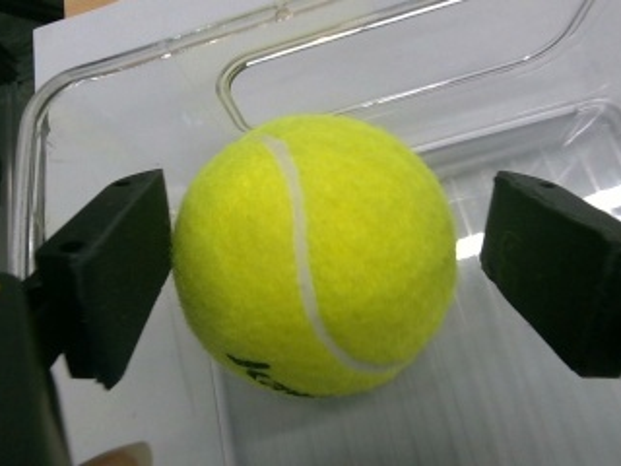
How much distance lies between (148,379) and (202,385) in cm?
1.9

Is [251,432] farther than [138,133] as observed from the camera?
No

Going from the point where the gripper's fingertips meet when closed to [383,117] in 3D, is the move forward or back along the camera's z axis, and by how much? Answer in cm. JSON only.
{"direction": "forward", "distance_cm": 4.3}

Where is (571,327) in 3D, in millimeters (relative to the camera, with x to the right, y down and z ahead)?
(48, 17, 79)

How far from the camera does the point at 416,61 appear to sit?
0.511 ft

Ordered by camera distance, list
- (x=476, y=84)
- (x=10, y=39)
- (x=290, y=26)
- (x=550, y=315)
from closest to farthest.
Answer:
(x=550, y=315)
(x=476, y=84)
(x=290, y=26)
(x=10, y=39)

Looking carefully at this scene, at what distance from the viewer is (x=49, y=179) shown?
172 millimetres

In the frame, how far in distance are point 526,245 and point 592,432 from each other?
2.49 inches

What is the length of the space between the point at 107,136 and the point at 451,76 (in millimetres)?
139

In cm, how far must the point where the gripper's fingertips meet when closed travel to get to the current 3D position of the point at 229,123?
7.8

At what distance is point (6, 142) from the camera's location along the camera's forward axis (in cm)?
106.0

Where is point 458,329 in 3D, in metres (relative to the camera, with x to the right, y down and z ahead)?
(0.044, 0.029, 0.127)

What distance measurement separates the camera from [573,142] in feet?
0.45

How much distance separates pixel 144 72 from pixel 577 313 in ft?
0.60

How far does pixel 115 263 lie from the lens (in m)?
0.08

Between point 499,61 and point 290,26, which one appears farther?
point 290,26

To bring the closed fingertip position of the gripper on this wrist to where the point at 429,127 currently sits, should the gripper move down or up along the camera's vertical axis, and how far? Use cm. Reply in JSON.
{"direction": "up", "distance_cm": 3.2}

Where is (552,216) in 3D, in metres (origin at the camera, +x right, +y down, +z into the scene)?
(0.047, -0.003, 0.083)

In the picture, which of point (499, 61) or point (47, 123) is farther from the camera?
point (47, 123)

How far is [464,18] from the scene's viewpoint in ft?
0.52

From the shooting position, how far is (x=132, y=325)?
3.19 inches

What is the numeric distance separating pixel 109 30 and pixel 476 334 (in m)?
0.20

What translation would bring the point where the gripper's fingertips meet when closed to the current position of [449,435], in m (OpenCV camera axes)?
(0.037, 0.061, 0.011)

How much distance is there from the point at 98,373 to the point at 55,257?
0.02 metres

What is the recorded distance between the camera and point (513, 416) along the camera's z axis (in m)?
0.12

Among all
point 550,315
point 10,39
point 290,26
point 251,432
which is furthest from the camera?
point 10,39

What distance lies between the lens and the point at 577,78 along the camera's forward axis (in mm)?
144
